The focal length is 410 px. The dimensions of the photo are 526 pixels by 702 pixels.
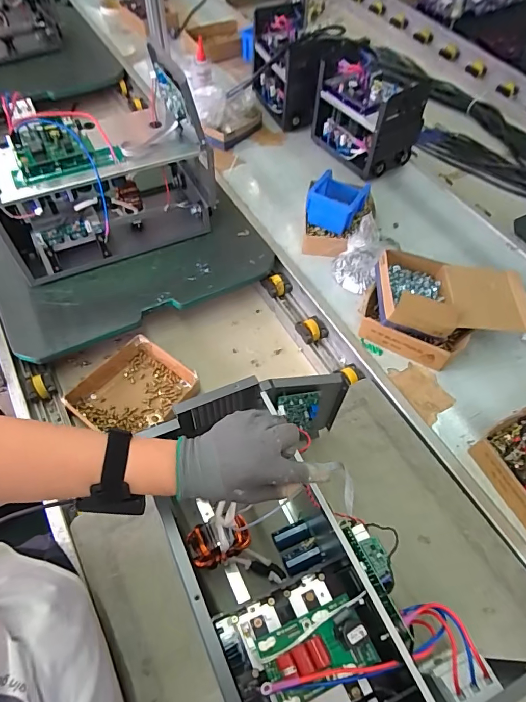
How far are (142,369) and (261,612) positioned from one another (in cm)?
59.5

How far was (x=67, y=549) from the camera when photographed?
22.81 inches

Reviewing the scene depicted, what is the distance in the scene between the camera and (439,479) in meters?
0.680

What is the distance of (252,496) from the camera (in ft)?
1.257

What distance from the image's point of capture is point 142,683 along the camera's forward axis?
48.1cm

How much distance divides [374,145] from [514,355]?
621 mm

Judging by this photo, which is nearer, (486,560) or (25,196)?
(486,560)

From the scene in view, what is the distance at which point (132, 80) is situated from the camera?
4.997 feet

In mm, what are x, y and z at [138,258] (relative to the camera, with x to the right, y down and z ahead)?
(-291, -199, 976)

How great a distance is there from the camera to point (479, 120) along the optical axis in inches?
60.98

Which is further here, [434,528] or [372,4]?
[372,4]

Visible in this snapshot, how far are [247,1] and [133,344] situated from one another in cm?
189.2

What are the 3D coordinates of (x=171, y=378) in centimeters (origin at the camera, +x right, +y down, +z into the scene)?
(-20.0, 6.8, 87.3)

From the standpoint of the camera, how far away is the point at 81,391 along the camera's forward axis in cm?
81.2

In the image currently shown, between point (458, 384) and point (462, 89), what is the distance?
139.5cm

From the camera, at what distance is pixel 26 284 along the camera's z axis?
88.1 centimetres

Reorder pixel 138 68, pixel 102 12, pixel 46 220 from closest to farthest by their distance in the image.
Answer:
pixel 46 220
pixel 138 68
pixel 102 12

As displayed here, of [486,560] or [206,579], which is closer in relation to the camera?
[206,579]

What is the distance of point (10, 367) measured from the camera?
788mm

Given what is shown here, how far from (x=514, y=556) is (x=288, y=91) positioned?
1.252m

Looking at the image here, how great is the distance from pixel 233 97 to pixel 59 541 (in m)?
1.209

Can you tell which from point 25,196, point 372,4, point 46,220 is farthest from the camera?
point 372,4

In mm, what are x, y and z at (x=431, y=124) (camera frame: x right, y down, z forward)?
(558, -730, 1540)
